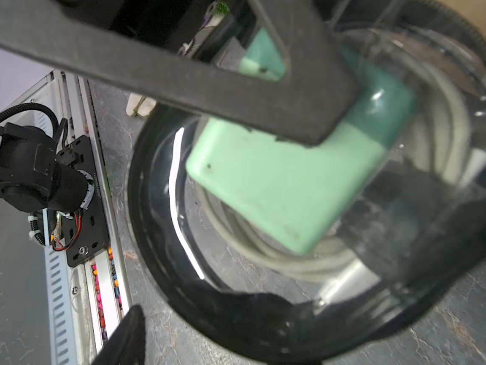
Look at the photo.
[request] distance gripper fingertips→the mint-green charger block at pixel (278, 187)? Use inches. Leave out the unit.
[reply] 2.2
